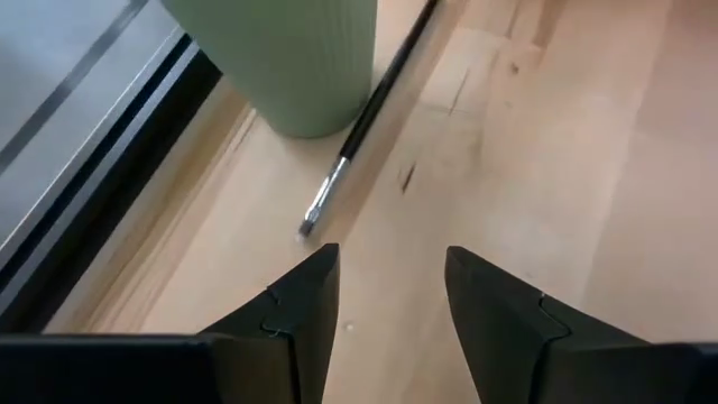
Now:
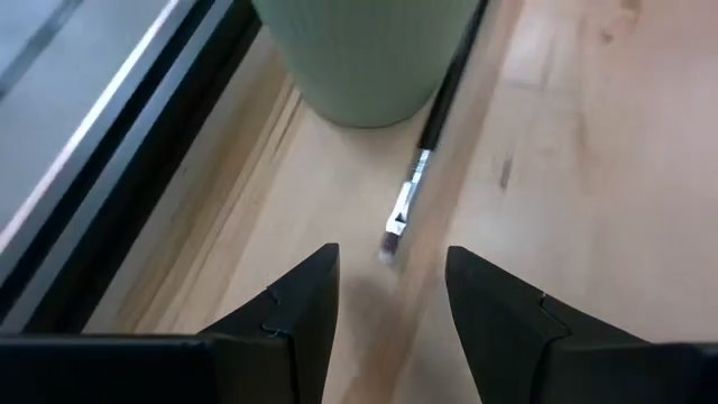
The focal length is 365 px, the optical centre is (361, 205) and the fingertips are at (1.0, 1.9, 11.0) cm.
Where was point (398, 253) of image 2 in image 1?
[311, 236]
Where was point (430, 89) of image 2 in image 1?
[357, 108]
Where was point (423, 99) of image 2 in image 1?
[351, 116]
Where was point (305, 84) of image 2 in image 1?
[256, 104]
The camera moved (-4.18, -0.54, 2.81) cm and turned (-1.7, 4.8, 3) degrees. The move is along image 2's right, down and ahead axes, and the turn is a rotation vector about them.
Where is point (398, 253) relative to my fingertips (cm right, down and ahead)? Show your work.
Match in image 1: (311, 236)
Lens distortion: small
Without the rotation = (311, 236) rotated by (1.7, -4.8, -3) degrees = (281, 229)
Parallax in x = 281 - 398 = -117 px
Pixels from centre = 281 - 361 = -80 px
Depth = (focal length * move right - pixels from centre * move ahead) / parallax = (365 * (-4.18) - (-80) * 2.81) / (-117) = (-1525.7 - (-224.8)) / (-117) = -1300.9 / (-117) = 11.1 cm
Right of the camera = (x - centre x) * depth / focal length = (398 - 361) * 11.1 / 365 = 1.1 cm
Down from the camera = (y - centre y) * depth / focal length = (253 - 205) * 11.1 / 365 = 1.5 cm
From the fingertips = (right, down, depth) - fingertips = (1.1, 1.5, 11.1) - (1.0, 1.9, 11.0) = (0.1, -0.4, 0.1) cm
Would the fingertips close on that exact spot? yes
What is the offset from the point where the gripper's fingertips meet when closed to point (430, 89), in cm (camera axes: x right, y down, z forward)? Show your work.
Match in image 1: (357, 108)
Lens distortion: small
Without the rotation = (357, 108) rotated by (1.7, -4.8, -3) degrees = (321, 97)
Parallax in x = 321 - 430 = -109 px
Pixels from centre = 321 - 361 = -40 px
Depth = (focal length * move right - pixels from centre * move ahead) / parallax = (365 * (-4.18) - (-40) * 2.81) / (-109) = (-1525.7 - (-112.4)) / (-109) = -1413.3 / (-109) = 13.0 cm
Right of the camera = (x - centre x) * depth / focal length = (430 - 361) * 13.0 / 365 = 2.5 cm
Down from the camera = (y - centre y) * depth / focal length = (89 - 205) * 13.0 / 365 = -4.1 cm
From the fingertips = (right, down, depth) - fingertips = (2.5, -4.1, 13.0) - (1.0, 1.9, 11.0) = (1.5, -6.0, 2.0) cm
Would the fingertips close on that exact spot? no
